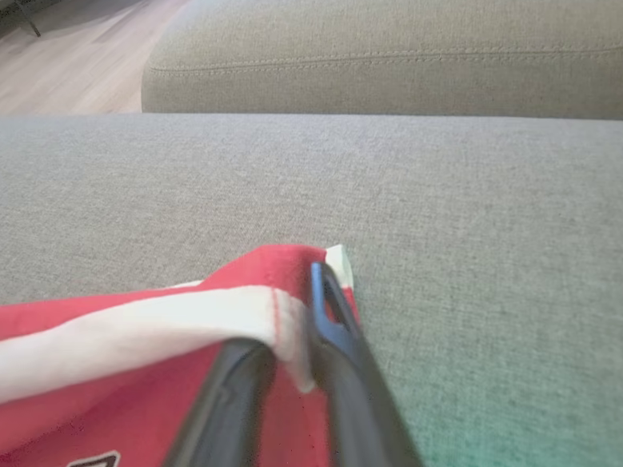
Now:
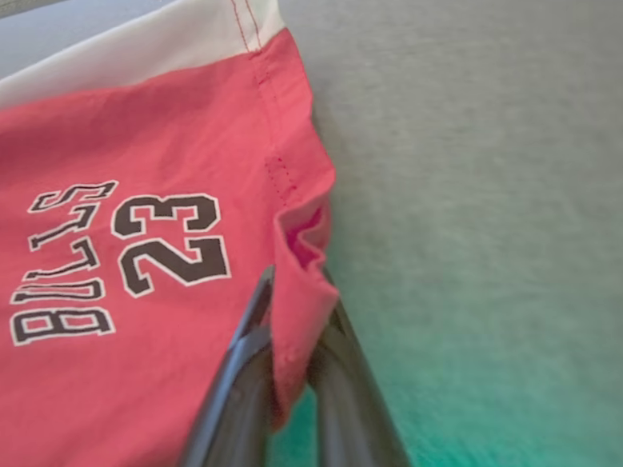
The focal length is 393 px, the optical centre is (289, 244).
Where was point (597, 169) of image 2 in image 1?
out of view
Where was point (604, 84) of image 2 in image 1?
out of view
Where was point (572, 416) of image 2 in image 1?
out of view
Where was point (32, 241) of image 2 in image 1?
out of view
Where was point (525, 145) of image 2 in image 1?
out of view
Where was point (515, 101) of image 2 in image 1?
out of view
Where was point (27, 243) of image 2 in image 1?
out of view
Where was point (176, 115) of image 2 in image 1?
out of view
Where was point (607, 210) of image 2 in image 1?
out of view
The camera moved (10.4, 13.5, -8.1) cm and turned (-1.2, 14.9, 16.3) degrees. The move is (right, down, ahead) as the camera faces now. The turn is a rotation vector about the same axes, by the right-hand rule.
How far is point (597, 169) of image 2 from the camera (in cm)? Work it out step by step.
In image 1: out of view, so can't triangulate
Depth ≈ 11.4 cm
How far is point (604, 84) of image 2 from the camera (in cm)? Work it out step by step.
In image 1: out of view, so can't triangulate
Depth ≈ 13.3 cm
